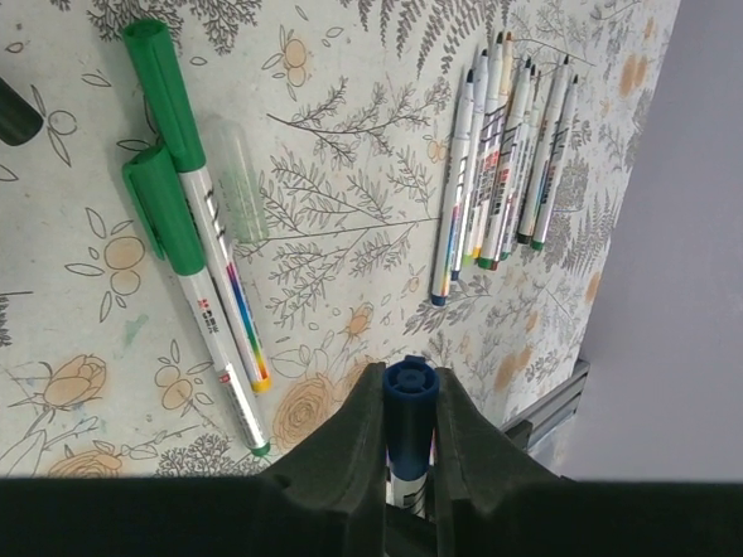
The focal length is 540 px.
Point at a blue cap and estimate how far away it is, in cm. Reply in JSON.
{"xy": [410, 378], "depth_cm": 12.1}
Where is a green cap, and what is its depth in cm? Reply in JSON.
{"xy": [150, 177], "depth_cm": 15.9}
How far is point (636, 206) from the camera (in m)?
0.678
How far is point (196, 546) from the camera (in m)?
0.032
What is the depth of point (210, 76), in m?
0.175
